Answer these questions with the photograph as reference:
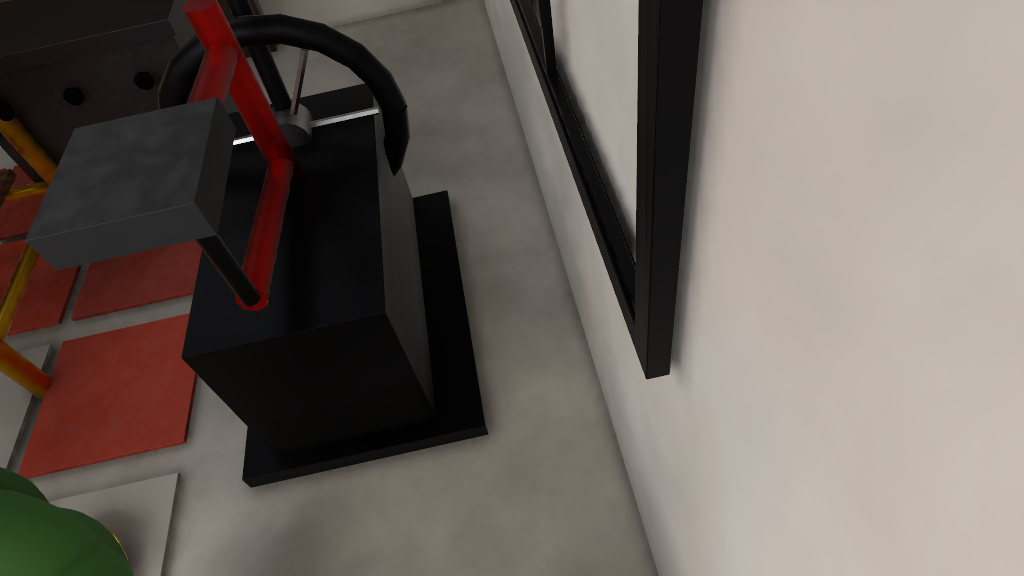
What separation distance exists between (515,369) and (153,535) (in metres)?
0.98

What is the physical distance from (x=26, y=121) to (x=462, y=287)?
1510mm

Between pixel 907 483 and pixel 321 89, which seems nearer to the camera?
pixel 907 483

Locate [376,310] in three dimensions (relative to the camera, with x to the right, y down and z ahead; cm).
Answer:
(-27.3, 4.5, 131.2)

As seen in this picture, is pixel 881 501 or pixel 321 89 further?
pixel 321 89

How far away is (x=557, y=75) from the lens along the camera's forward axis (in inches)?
43.30

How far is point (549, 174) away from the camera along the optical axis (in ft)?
5.95

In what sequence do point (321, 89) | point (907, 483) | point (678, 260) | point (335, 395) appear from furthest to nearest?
point (321, 89) → point (335, 395) → point (678, 260) → point (907, 483)

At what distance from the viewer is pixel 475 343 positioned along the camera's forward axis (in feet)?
6.04

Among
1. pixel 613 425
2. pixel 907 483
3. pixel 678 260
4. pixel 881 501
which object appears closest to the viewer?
pixel 907 483

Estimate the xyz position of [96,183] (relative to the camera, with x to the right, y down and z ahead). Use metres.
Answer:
(-0.559, -0.140, 0.876)

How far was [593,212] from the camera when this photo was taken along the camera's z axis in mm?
910

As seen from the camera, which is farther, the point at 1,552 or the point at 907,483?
the point at 1,552

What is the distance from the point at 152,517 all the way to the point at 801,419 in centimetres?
167.2

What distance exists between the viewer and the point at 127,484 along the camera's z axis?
168.9cm

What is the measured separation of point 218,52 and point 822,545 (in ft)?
4.34

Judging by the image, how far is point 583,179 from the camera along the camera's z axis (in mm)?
955

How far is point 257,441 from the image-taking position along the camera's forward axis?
1.68 meters

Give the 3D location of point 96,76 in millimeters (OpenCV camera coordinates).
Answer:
(-1281, -652, 2010)

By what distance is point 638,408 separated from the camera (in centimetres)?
115.9

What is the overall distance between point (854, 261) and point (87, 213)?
883 millimetres

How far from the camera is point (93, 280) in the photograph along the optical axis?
2201 mm

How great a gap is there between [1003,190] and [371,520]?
1541 millimetres
